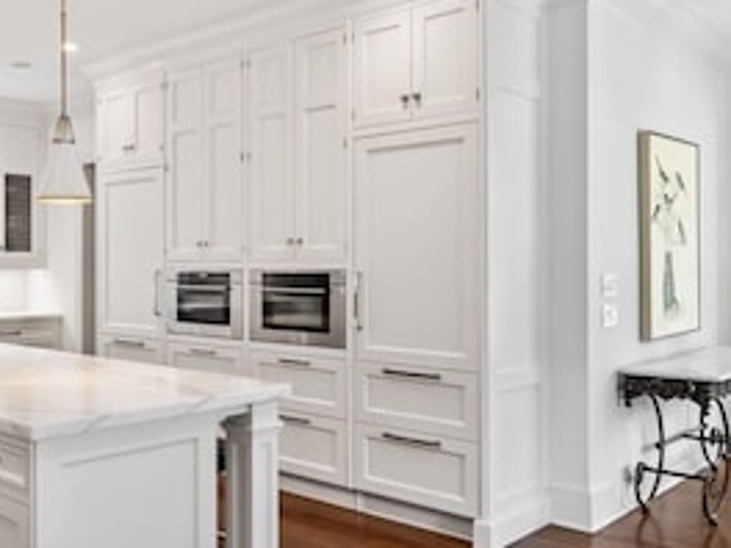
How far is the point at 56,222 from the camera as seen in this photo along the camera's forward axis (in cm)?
715

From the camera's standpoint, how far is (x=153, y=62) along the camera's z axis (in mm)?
5275

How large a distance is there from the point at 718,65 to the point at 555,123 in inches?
85.0

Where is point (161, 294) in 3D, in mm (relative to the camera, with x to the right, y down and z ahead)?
(-1283, 128, 5225)

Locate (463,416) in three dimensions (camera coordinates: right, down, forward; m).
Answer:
(0.41, 0.64, 4.05)

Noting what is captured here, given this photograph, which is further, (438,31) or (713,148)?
(713,148)

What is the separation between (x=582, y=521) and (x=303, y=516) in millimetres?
1313

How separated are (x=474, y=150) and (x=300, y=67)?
1.15 metres

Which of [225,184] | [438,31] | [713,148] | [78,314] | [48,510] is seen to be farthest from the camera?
[78,314]

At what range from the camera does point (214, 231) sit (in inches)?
195

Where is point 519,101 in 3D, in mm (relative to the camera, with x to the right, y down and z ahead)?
(683, -814, 4197)

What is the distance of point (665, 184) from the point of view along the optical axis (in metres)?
5.07

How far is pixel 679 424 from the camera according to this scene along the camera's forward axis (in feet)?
17.8

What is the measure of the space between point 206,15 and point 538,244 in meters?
2.18

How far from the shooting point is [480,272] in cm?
398

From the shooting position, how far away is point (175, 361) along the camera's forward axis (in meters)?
5.16

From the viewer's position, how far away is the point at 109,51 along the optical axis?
17.6ft

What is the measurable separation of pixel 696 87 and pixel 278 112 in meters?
2.62

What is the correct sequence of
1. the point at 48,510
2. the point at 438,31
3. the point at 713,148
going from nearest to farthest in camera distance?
1. the point at 48,510
2. the point at 438,31
3. the point at 713,148

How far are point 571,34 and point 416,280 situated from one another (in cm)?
139

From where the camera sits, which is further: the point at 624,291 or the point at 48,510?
the point at 624,291

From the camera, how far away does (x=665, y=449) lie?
5.26m

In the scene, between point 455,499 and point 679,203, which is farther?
point 679,203
